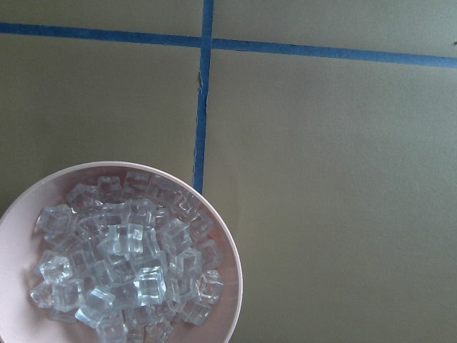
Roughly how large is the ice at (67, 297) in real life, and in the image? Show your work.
Real span ≈ 2.9 cm
Endpoints: (67, 280), (67, 311)
Span in pixels = 311 - 280 = 31 px
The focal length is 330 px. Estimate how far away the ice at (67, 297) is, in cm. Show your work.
Depth = focal length · real span / span in pixels = 330 · 2.9 / 31 = 30.9 cm
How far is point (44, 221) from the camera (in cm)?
29.2
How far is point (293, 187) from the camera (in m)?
0.358
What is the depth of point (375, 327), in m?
0.382
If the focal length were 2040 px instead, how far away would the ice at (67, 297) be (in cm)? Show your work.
Depth = focal length · real span / span in pixels = 2040 · 2.9 / 31 = 190.8 cm
